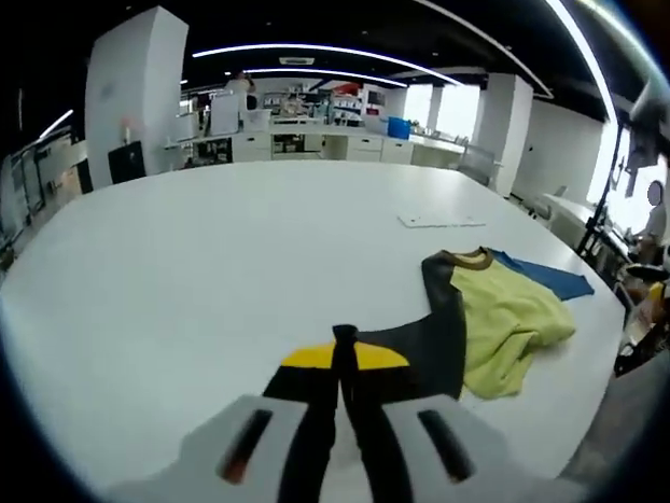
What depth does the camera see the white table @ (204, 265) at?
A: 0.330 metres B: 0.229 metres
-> A
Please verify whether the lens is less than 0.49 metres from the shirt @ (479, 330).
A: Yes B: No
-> A
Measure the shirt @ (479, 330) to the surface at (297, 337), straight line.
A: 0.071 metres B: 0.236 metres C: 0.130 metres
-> B
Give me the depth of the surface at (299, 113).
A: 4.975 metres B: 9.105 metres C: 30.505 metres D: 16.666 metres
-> A
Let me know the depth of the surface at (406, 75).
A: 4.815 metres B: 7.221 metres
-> A
